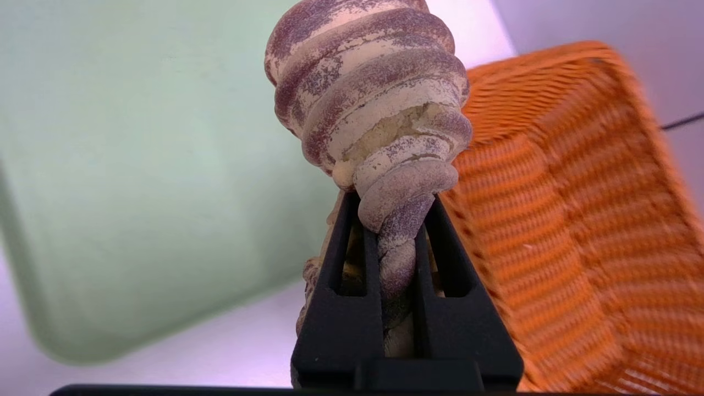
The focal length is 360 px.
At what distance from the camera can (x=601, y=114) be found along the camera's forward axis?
28.2 centimetres

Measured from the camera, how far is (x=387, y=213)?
3.52 inches

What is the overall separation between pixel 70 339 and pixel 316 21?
0.772ft

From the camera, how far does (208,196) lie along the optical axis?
0.25 metres

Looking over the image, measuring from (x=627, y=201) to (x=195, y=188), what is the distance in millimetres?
332

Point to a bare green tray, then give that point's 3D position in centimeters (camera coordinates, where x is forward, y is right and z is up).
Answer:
(138,165), at (24.0, -14.7, 2.3)

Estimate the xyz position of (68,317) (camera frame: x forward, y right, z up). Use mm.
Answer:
(212, -172, -71)

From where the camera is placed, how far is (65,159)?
228mm

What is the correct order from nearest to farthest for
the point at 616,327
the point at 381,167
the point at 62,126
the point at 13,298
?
the point at 381,167 → the point at 13,298 → the point at 62,126 → the point at 616,327

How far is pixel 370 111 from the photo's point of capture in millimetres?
92

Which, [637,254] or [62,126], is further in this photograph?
[637,254]

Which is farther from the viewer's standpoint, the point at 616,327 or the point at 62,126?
the point at 616,327

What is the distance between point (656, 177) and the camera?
0.26 meters

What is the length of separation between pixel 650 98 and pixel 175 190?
34.8 centimetres

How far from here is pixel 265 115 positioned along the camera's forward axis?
10.75 inches

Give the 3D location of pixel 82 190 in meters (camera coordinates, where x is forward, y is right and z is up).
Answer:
(0.227, -0.175, 0.007)

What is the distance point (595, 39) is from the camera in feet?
0.92

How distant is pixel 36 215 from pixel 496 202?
0.33 m
